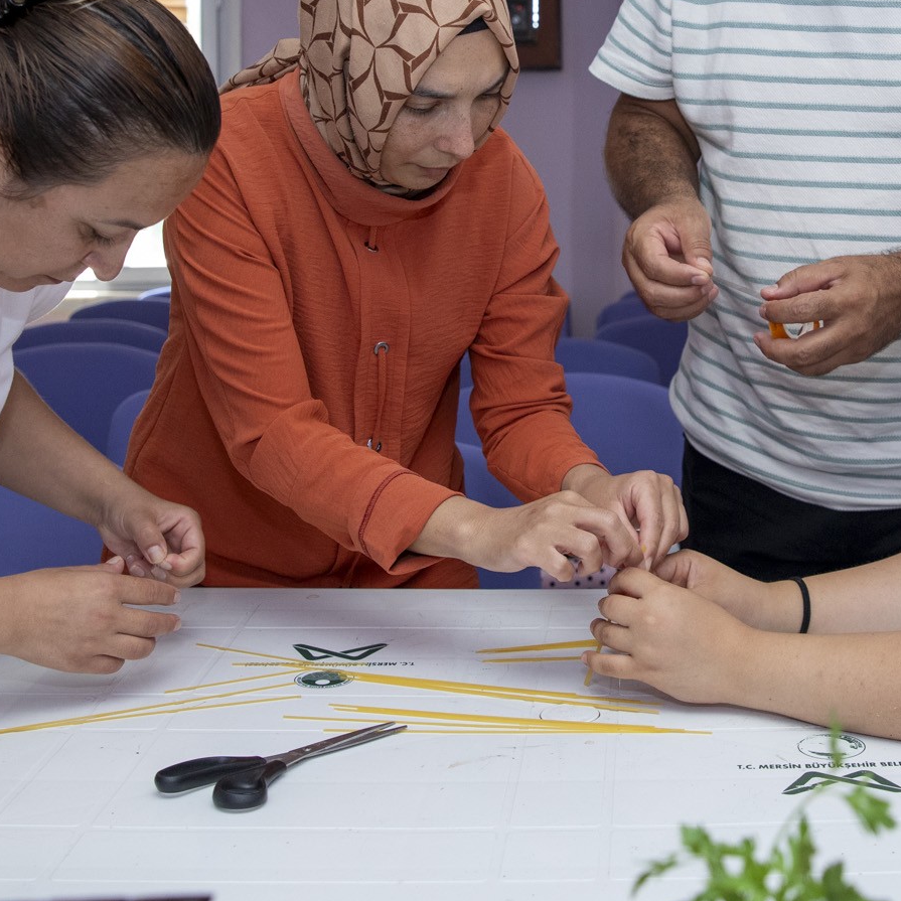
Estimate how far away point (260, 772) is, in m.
1.192
